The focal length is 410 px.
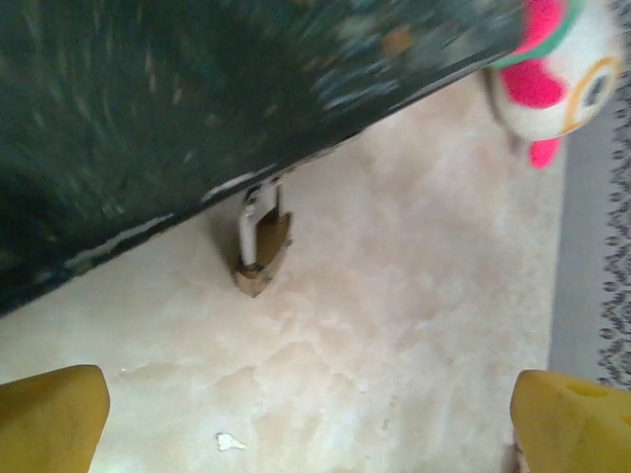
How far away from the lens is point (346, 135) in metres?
0.081

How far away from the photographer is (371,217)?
0.748 ft

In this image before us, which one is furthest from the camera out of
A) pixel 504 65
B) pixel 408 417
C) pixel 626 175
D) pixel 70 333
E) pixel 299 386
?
pixel 626 175

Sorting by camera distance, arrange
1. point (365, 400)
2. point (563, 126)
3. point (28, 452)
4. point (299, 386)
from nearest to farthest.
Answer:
point (28, 452)
point (299, 386)
point (365, 400)
point (563, 126)

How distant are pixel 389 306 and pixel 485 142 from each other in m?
0.182

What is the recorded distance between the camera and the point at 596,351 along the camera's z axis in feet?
1.652

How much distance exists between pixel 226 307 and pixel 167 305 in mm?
25

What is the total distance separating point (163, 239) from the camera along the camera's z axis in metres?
0.142

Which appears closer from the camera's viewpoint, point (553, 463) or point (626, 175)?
point (553, 463)

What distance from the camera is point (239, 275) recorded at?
5.77 inches

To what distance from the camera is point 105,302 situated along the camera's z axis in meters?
0.128

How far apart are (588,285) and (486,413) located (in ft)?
0.954

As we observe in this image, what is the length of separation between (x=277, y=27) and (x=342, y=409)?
192 millimetres

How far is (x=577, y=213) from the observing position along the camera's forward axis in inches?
22.05

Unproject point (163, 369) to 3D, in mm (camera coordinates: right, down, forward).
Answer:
(-54, 48, 142)

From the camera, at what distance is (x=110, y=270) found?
130mm

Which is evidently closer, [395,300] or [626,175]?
[395,300]

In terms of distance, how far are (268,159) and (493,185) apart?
33.0 cm

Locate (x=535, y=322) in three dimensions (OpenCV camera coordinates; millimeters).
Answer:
(237, 93, 437)

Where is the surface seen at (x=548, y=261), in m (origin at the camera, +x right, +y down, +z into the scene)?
(0.268, 0.029, 0.469)

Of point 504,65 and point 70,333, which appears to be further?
point 504,65

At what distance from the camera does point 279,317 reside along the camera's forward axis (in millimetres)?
181

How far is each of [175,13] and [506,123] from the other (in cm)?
34.1
